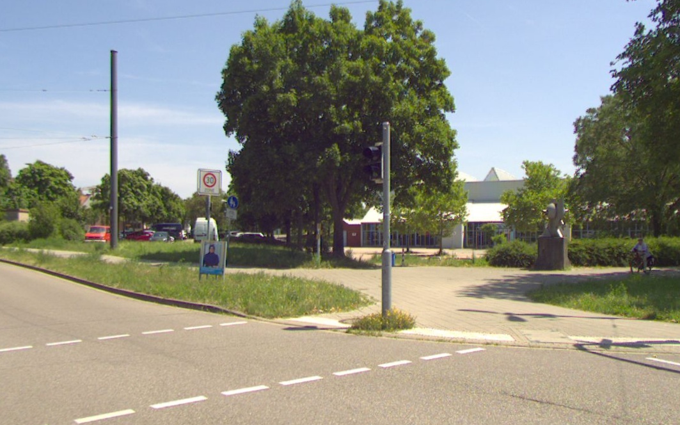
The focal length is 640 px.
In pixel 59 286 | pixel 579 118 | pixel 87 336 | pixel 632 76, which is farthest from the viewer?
pixel 579 118

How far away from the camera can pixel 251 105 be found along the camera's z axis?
1118 inches

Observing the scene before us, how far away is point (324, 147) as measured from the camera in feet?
93.9

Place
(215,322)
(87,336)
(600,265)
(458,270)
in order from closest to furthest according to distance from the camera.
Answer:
(87,336)
(215,322)
(458,270)
(600,265)

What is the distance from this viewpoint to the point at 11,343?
8702mm

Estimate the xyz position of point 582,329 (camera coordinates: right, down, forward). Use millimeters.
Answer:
(3888, 1806, 10328)

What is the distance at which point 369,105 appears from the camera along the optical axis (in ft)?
97.5

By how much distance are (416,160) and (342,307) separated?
78.3 feet

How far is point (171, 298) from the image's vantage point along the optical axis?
13367 millimetres

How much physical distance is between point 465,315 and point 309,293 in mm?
3562

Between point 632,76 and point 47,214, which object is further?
point 47,214

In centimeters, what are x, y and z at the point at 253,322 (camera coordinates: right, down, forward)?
(-146, 178, 1060)

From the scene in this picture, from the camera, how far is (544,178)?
71.9 metres

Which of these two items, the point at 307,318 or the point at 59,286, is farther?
the point at 59,286

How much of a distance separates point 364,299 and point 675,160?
15.8m

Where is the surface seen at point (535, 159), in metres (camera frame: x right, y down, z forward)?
(22.28, -5.82, 73.57)

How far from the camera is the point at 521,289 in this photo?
64.4 ft

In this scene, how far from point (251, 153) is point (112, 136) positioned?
11270mm

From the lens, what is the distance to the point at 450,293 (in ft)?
55.1

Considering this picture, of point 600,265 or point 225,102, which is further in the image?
point 225,102

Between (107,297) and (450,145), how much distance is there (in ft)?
68.5

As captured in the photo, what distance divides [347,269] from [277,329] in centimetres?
1613

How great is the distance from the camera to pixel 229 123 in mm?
31432
